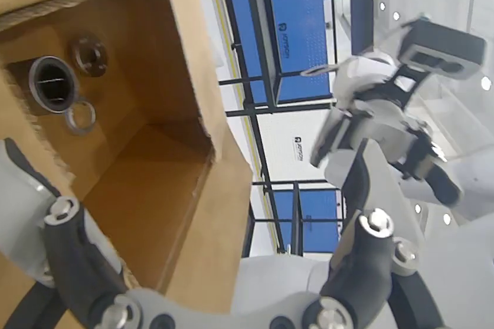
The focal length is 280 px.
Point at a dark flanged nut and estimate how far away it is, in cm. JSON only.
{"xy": [90, 55], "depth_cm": 36.4}
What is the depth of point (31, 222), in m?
0.077
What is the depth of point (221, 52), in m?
3.054
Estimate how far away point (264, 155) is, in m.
3.915
